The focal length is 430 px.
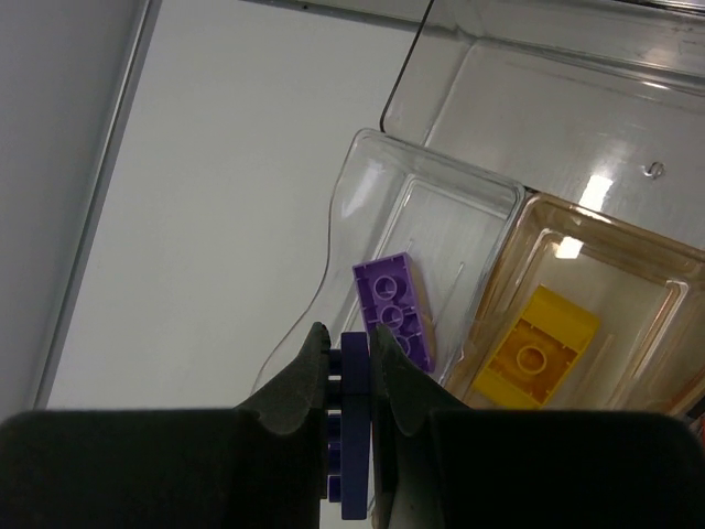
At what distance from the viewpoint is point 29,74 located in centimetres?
34.0

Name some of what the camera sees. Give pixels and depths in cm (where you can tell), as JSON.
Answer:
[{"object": "clear containers", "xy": [441, 165]}, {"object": "yellow lego", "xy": [537, 347], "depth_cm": 19.9}, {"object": "thin purple lego", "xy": [353, 440], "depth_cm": 11.4}]

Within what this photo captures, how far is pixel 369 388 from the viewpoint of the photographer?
114 millimetres

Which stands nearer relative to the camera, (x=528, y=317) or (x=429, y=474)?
(x=429, y=474)

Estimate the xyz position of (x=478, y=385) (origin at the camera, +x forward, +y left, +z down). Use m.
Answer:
(0.213, -0.060, 0.058)

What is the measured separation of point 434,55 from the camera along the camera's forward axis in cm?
24.9

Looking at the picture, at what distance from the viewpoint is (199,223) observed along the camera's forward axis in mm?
321

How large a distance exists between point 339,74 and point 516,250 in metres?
0.161

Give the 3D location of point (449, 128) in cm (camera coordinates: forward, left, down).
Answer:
(24.3, -5.2, -7.8)

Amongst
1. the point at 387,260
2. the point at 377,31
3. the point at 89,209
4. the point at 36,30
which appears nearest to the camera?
the point at 387,260

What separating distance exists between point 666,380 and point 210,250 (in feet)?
0.927

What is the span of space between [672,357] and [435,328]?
4.28 inches

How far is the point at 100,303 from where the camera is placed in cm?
36.6

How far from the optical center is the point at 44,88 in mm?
352

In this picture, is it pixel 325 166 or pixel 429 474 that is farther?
pixel 325 166

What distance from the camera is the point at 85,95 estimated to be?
1.244 ft

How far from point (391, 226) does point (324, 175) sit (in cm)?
5.8

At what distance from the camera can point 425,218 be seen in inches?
9.73
